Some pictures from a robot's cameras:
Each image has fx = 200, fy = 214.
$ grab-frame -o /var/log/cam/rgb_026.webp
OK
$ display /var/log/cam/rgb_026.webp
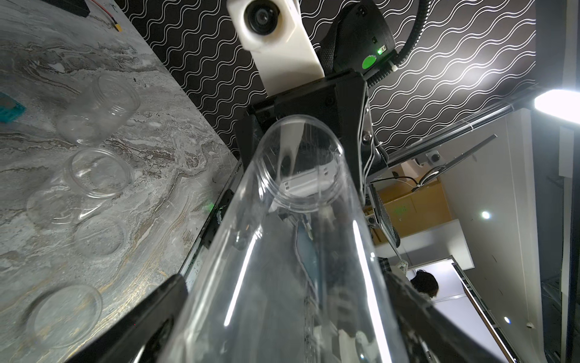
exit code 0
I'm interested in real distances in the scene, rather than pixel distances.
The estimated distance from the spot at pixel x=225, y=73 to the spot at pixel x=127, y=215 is 48.9 cm.
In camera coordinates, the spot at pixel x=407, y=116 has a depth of 66.0 cm.
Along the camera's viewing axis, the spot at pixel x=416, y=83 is 61.2 cm out.
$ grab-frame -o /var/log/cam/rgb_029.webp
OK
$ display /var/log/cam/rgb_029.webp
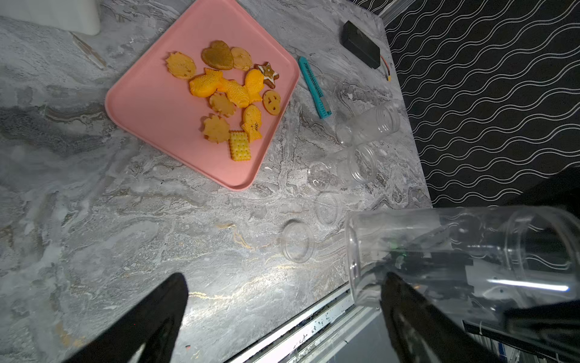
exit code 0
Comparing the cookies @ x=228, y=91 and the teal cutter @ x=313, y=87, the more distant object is the teal cutter.
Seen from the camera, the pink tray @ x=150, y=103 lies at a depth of 28.7 cm.
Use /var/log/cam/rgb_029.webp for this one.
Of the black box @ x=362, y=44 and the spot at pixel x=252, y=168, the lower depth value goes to the spot at pixel x=252, y=168.
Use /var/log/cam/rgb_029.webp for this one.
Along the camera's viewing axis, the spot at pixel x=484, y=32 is 57.3 cm out.
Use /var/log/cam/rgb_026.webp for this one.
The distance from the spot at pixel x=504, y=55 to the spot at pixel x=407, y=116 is 26.5 cm.
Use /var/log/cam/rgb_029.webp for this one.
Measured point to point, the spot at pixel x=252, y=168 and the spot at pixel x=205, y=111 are 11.6 cm apart.
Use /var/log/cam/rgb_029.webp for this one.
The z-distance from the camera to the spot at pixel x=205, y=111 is 32.5 cm.
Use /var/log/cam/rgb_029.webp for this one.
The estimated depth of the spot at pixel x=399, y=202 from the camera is 57.5 cm.
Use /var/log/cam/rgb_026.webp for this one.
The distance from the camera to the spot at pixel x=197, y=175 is 56.4 cm.
